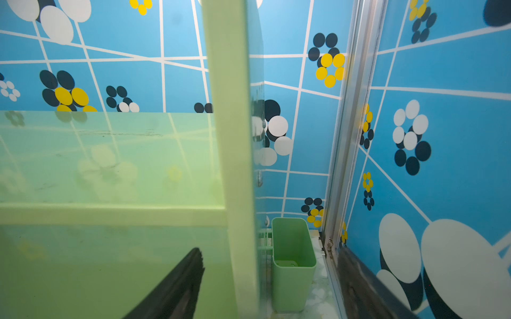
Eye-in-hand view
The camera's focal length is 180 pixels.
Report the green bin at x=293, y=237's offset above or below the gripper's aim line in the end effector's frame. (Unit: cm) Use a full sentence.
The up/down offset of the green bin at x=293, y=237 from the tool axis, in the gripper's own frame, is 18 cm down.

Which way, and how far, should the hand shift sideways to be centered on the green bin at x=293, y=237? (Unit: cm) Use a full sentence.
Measured left/right from the fingertips, the green bin at x=293, y=237 sits 5 cm to the right.

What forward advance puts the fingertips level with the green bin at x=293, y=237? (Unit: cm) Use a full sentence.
Projected onto the approach axis, the distance from the fingertips to the green bin at x=293, y=237 comes to 16 cm.

